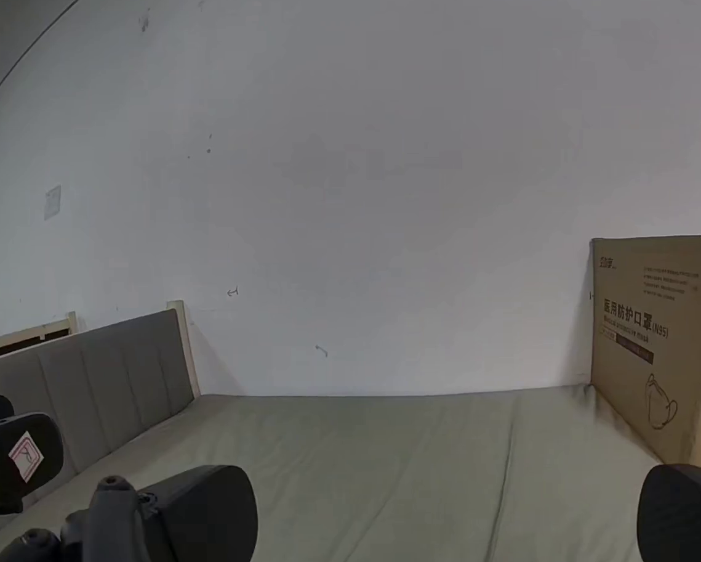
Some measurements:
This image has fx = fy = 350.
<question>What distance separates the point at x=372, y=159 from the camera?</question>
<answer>Approximately 110.5 centimetres.</answer>
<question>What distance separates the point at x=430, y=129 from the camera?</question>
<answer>Approximately 104.5 centimetres.</answer>
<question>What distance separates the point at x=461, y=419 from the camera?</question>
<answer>Approximately 87.3 centimetres.</answer>
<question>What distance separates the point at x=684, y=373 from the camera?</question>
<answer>Approximately 43.4 centimetres.</answer>
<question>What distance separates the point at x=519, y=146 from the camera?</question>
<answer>Approximately 96.9 centimetres.</answer>
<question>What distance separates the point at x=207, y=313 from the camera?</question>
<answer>Approximately 132.4 centimetres.</answer>
